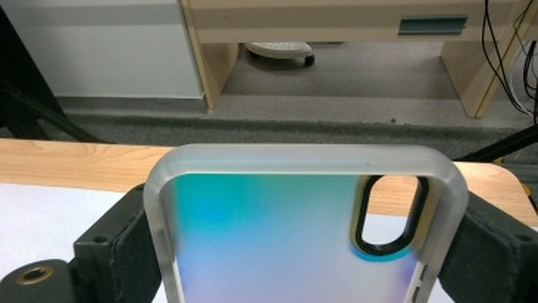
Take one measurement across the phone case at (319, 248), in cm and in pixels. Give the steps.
Actual size ≈ 6.5 cm
Endpoints: (156, 248), (447, 248)
Size in the image = 447 − 156 = 291 px
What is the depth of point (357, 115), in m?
1.439
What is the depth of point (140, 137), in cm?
147.3
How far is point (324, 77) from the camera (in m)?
1.687
